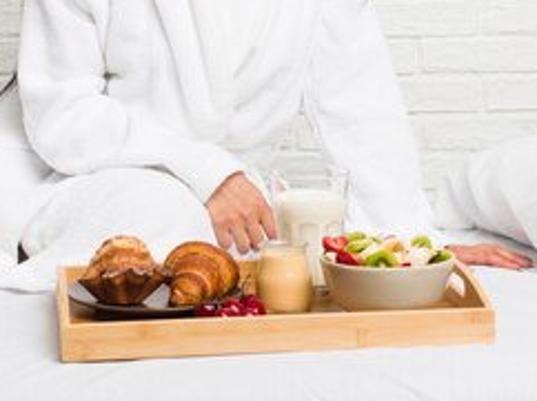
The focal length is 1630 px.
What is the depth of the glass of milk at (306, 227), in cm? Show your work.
Edge pixels: (310, 172), (314, 285)
Physical size: about 15.1 cm
Apparent size = sqrt((314 - 310)^2 + (285 - 172)^2) = 113 px
Depth = focal length * physical size / apparent size = 1630 * 15.1 / 113 = 217.8 cm
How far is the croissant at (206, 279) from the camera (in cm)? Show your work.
Edge pixels: (164, 270), (240, 270)
Physical size: about 9.4 cm
Apparent size = 240 - 164 = 76 px
Depth = focal length * physical size / apparent size = 1630 * 9.4 / 76 = 201.6 cm
